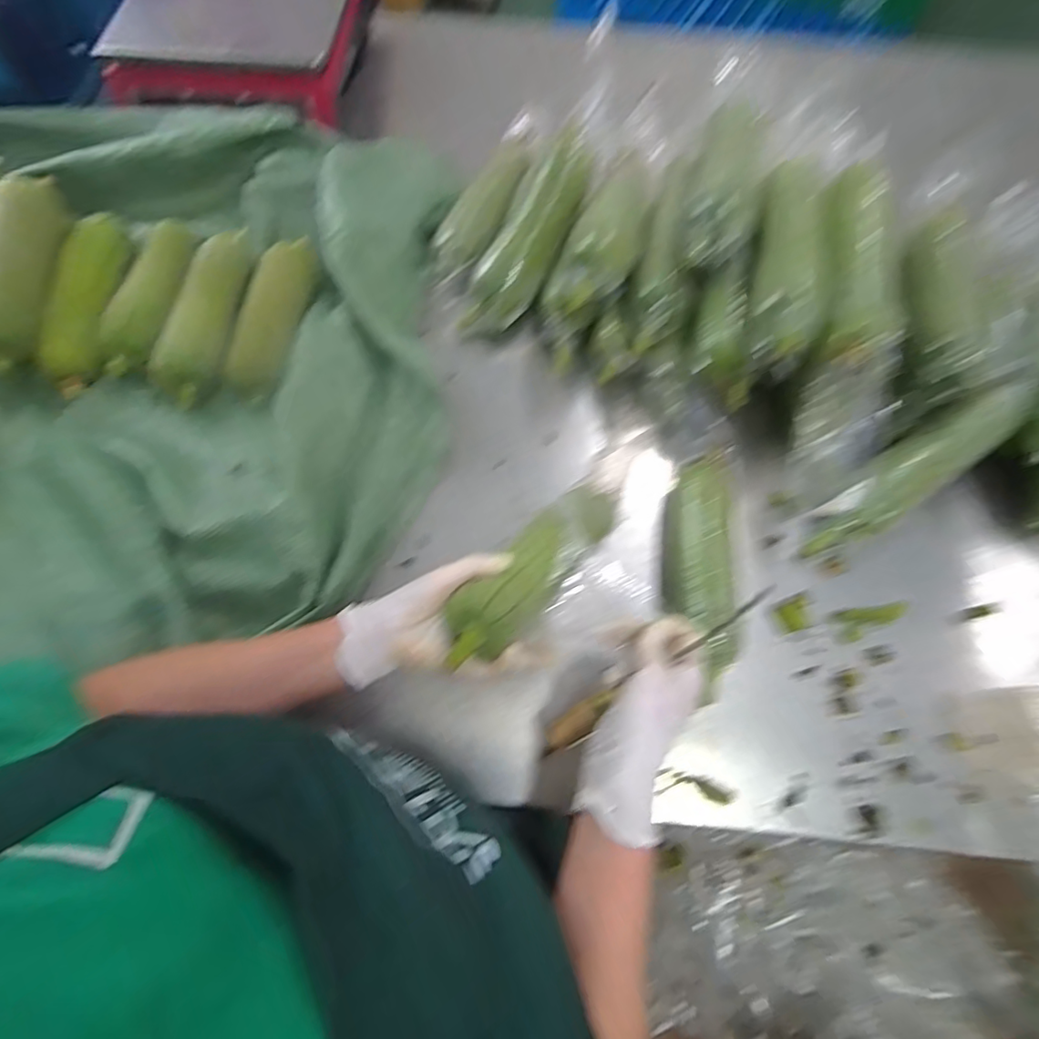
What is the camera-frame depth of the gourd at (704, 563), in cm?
52.1
